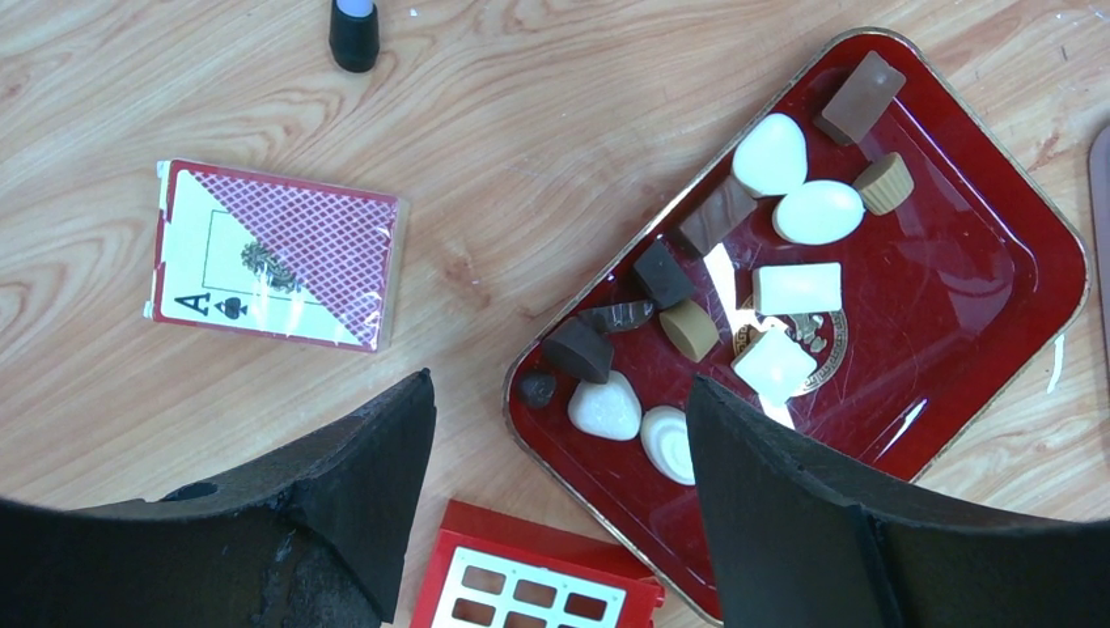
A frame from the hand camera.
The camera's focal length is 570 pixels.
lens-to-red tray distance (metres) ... 0.27
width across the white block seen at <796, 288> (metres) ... 0.02
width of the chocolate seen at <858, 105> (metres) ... 0.02
